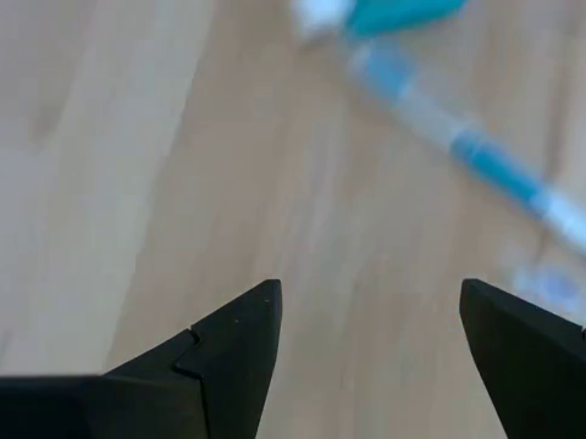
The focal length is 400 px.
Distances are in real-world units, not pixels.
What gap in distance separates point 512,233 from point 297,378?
0.421 feet

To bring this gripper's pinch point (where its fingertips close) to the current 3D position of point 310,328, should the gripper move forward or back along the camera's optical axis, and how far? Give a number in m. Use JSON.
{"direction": "forward", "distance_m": 0.068}

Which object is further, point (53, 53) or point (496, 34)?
point (496, 34)

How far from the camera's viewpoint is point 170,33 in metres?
0.185

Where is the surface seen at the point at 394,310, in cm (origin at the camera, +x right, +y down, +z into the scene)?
(4.8, 4.3, 18.0)

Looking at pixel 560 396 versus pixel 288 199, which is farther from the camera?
pixel 288 199

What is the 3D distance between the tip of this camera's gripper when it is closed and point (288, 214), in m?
0.080

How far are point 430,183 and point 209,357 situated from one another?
155mm

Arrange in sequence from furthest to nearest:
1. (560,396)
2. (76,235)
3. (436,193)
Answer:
1. (436,193)
2. (76,235)
3. (560,396)

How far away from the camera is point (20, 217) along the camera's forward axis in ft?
0.552

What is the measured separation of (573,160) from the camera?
202 millimetres

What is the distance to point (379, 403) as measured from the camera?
0.572 ft

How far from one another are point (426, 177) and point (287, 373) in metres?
0.113

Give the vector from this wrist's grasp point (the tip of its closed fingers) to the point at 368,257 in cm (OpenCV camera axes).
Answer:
(1.4, -0.2, 7.4)

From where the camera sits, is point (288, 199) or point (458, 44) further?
point (458, 44)

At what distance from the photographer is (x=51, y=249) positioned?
0.168m

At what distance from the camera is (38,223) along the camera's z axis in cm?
16.9

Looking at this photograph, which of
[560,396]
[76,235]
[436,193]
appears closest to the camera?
[560,396]

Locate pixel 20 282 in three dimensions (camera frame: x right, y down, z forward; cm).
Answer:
(-10.6, 2.5, 16.5)

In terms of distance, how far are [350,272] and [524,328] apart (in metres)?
0.110

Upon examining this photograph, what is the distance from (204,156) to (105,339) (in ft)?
0.280

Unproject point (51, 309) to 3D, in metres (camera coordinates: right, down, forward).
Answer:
(-0.095, 0.035, 0.165)

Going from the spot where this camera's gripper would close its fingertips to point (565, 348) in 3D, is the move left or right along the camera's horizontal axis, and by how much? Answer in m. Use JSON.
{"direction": "right", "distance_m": 0.024}

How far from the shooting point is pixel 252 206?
0.179 m

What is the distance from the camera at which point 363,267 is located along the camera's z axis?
0.595 ft

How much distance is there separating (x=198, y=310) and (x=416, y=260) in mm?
102

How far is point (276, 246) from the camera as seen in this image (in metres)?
0.178
